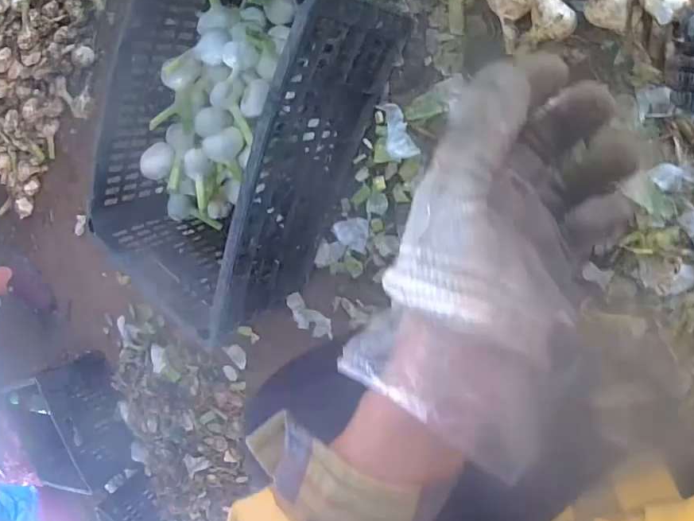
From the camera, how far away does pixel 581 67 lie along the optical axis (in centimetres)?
49.4

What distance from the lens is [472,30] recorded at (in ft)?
1.797

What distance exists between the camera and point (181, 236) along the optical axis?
74.6 centimetres

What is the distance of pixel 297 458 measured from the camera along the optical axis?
0.260m

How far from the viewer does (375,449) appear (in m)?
0.214

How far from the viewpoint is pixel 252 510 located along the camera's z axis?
0.868 feet

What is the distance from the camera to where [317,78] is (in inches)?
19.68

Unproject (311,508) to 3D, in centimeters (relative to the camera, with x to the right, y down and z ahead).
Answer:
(-2.7, 13.1, 24.2)

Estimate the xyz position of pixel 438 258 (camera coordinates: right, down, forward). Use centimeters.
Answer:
(3.2, -0.1, 17.3)

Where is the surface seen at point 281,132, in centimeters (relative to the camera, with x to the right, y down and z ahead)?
(-7.3, -13.1, 50.5)

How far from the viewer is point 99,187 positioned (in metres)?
0.658

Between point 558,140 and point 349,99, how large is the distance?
429 millimetres

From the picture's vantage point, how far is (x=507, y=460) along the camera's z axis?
0.179 meters

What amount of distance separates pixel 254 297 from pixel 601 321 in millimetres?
438
